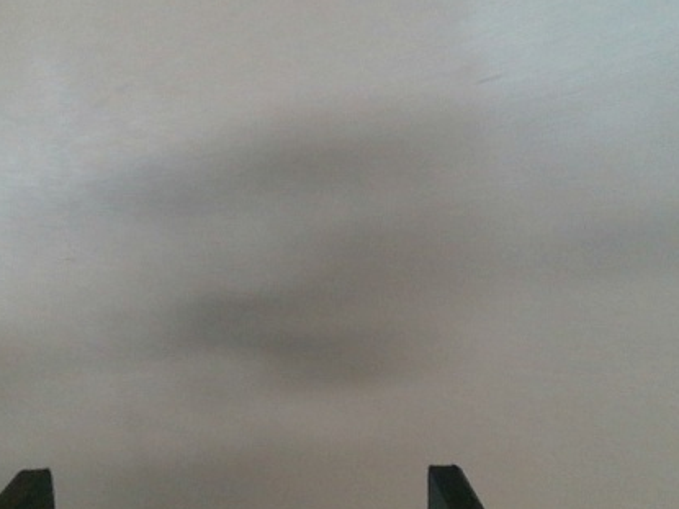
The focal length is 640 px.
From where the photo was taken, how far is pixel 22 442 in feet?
1.26

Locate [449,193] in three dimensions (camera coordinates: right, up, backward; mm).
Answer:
(49, 28, -295)

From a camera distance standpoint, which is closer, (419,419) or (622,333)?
(622,333)

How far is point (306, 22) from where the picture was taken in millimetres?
285

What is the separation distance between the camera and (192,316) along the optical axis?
33.6 centimetres

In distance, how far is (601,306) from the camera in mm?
297

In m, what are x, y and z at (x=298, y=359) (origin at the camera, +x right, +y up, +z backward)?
(-0.022, -0.055, -0.331)

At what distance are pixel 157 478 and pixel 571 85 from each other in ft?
1.00

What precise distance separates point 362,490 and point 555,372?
4.72 inches

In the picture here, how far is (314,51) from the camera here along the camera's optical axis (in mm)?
288

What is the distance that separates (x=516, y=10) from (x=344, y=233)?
12.3cm

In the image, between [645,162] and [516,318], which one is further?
[516,318]

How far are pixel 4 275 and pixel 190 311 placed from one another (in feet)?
0.39

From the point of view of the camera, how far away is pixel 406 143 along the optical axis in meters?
0.29

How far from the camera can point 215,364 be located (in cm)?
34.1

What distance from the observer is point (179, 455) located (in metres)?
0.36

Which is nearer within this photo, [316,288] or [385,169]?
[385,169]

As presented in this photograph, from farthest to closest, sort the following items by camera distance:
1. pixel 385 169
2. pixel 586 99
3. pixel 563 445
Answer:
1. pixel 563 445
2. pixel 385 169
3. pixel 586 99

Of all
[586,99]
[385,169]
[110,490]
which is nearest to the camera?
[586,99]

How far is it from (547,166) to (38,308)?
0.28m

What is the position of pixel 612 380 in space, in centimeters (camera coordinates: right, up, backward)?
(12.5, -5.8, -30.4)

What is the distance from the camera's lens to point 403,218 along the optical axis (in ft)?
0.99

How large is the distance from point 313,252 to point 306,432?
101mm
